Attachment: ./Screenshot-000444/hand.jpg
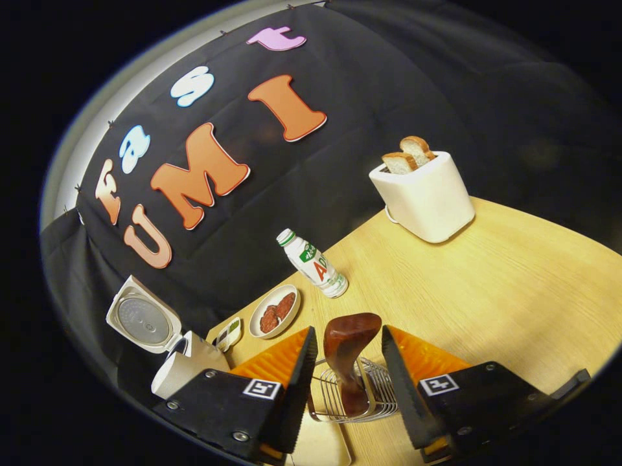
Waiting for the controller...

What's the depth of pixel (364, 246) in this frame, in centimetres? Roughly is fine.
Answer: 54
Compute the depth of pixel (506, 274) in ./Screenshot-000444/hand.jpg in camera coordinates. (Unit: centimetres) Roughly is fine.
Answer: 19
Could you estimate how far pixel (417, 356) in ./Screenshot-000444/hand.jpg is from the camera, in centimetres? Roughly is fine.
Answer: 8
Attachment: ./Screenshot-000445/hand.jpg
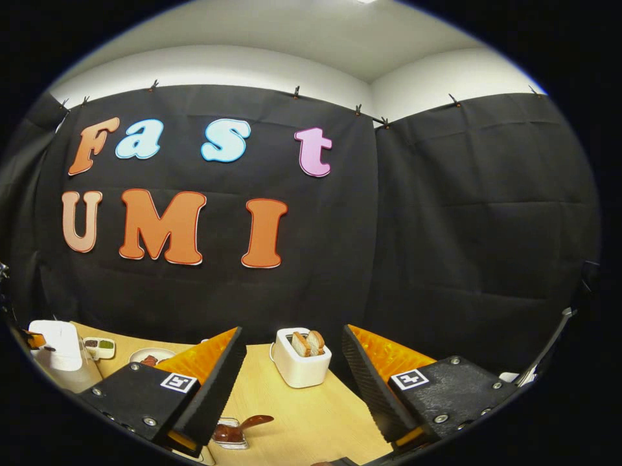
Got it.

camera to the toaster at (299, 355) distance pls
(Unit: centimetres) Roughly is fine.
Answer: 49
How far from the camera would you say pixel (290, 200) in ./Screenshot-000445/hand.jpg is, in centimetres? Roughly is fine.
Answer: 83
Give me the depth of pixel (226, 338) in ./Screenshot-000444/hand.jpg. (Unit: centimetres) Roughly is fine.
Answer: 60
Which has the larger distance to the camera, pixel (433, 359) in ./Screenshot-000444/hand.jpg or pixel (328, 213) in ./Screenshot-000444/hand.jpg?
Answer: pixel (328, 213) in ./Screenshot-000444/hand.jpg
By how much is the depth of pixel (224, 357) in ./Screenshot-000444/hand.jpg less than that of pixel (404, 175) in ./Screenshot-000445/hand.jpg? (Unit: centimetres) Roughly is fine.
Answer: 39
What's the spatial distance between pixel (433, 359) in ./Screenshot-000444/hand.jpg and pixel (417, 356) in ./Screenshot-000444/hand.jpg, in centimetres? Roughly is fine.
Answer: 1
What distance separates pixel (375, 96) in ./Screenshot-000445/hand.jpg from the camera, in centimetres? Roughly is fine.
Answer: 165
